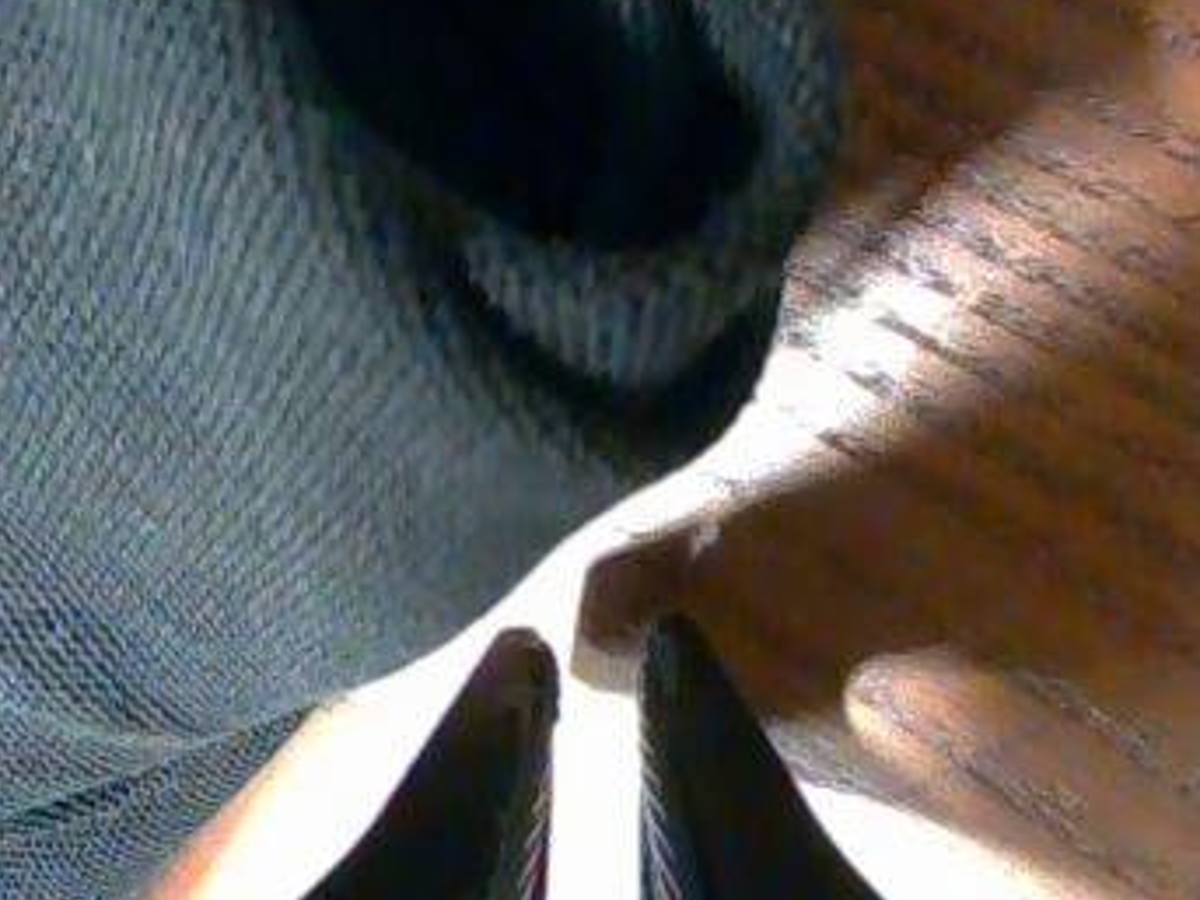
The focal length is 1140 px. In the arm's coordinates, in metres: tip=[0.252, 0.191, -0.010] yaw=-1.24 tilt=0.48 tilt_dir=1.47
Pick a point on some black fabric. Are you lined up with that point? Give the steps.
Black fabric: pixel (166, 71)
Where the gripper would land: (616, 692)
Offset right in the picture: about -0.021 m
Offset up in the picture: about 0.053 m
Picture right, in the arm's axes = (cos(yaw), sin(yaw)) = (cos(-1.24), sin(-1.24)) = (0.325, -0.946)
Picture up, in the arm's axes = (-sin(yaw), cos(yaw)) = (0.946, 0.325)
Move = offset right * picture right + offset up * picture up = -0.021 * (0.325, -0.946) + 0.053 * (0.946, 0.325) = (0.043, 0.037) m
Target = tip + move = (0.252, 0.191) + (0.043, 0.037) = (0.295, 0.228) m
Distance to move = sqrt(0.043^2 + 0.037^2) = 0.057 m
Lined up (within 0.02 m)? 0.057 >= 0.02, so no
